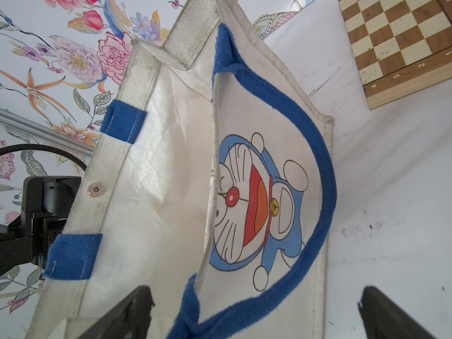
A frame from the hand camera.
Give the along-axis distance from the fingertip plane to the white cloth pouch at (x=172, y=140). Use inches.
7.9 inches.
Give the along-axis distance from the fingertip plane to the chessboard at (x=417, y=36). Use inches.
10.0 inches.
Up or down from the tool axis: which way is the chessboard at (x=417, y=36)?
Move the gripper up.
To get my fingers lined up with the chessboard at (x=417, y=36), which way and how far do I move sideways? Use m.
Looks like 0.202 meters to the right.
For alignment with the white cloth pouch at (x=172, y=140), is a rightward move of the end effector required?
no
